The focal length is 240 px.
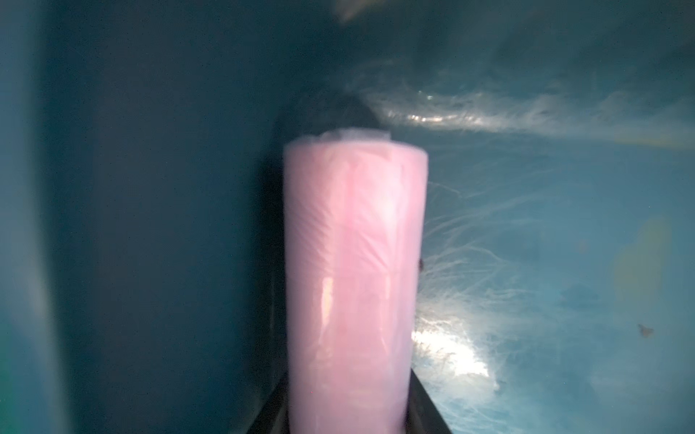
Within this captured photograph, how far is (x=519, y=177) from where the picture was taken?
84 millimetres

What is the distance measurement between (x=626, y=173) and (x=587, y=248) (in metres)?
0.026

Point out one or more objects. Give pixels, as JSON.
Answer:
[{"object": "roll", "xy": [353, 262]}]

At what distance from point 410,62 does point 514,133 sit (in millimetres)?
41

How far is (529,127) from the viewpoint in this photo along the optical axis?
8.0cm

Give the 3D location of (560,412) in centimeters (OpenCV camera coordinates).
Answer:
(9.7, 7.5, 10.7)

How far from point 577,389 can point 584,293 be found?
43 mm

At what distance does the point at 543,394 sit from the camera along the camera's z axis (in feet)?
0.346

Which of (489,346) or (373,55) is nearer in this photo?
(373,55)

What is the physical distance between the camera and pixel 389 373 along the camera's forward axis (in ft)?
0.212

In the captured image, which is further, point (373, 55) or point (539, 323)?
point (539, 323)

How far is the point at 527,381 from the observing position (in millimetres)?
104

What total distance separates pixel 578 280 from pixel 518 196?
41 mm

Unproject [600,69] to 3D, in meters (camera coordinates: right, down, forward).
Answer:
(0.078, -0.046, 0.074)

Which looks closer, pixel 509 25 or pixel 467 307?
pixel 509 25

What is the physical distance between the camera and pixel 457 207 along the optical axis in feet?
0.289

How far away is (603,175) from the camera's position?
0.273 ft

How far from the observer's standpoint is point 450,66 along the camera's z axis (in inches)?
2.93
